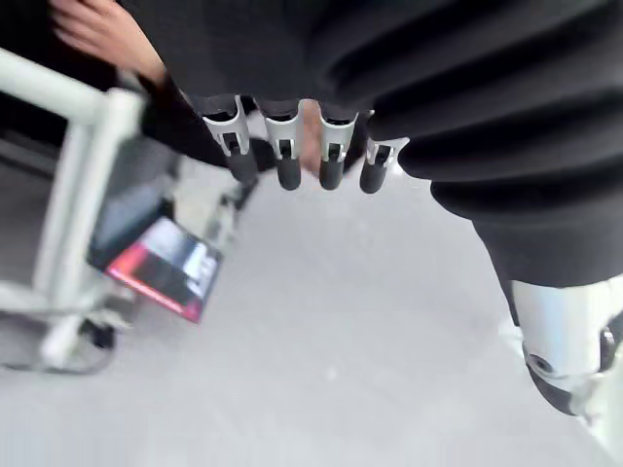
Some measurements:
how far between pixel 515,262 and pixel 125,311
(Unit: inches)
approximately 29.4 inches
how far between pixel 421,393 and pixel 515,441
(Unit: inches)
approximately 12.6 inches
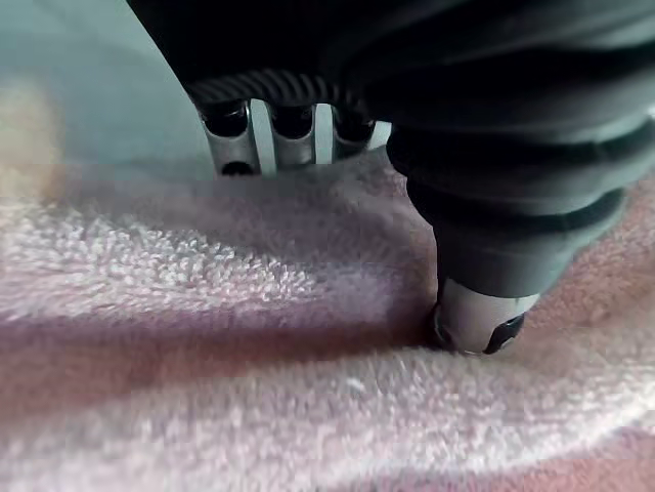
how far between pixel 170,377 and pixel 18,395
(Unit: inches)
approximately 1.8 inches
how far between pixel 355,116 and pixel 8,82
(Unit: inches)
approximately 7.5 inches
